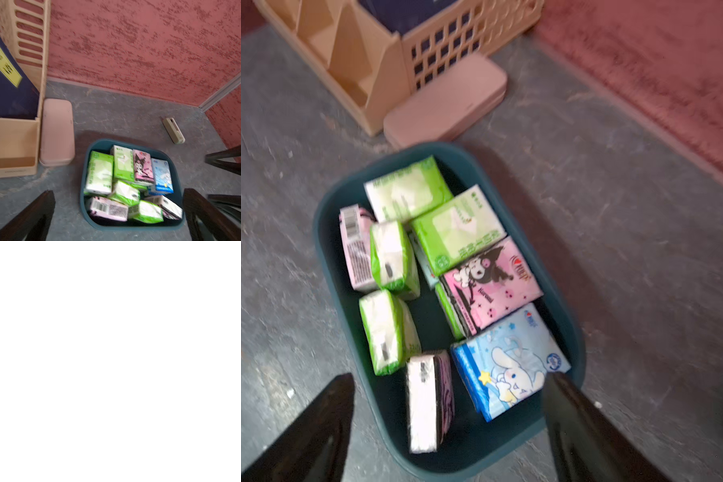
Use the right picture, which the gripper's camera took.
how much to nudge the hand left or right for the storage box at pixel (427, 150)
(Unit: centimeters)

2 cm to the left

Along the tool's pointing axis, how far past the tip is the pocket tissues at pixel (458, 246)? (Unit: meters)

about 0.15 m

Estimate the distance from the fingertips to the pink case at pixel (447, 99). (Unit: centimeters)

about 31 cm

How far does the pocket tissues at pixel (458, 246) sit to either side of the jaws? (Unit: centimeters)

1 cm to the right

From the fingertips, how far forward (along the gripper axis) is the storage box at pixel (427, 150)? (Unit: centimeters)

about 21 cm

